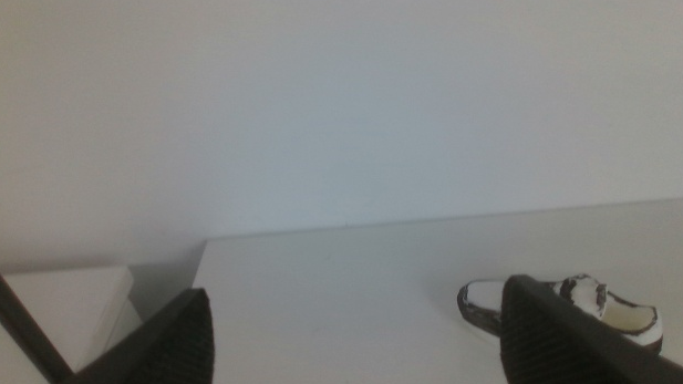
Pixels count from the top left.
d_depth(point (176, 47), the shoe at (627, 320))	108 mm
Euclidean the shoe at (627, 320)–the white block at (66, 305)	589 mm
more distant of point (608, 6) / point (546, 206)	point (546, 206)
